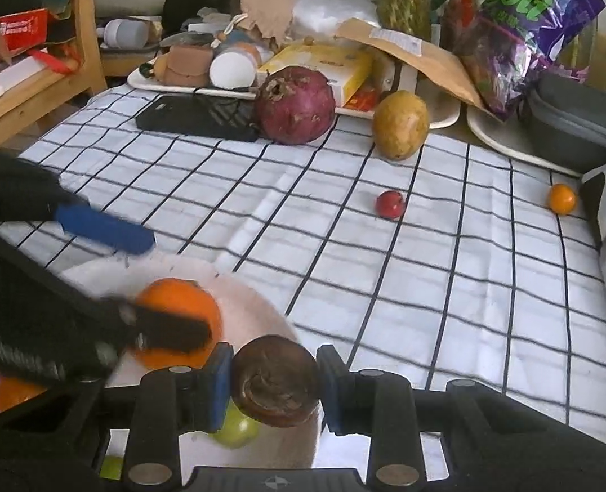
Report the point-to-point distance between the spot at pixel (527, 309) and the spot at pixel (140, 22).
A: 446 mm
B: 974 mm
B
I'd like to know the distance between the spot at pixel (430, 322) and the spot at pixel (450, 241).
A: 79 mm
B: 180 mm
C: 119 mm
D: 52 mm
A
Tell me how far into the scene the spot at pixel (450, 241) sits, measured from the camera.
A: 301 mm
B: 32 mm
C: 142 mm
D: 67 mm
A
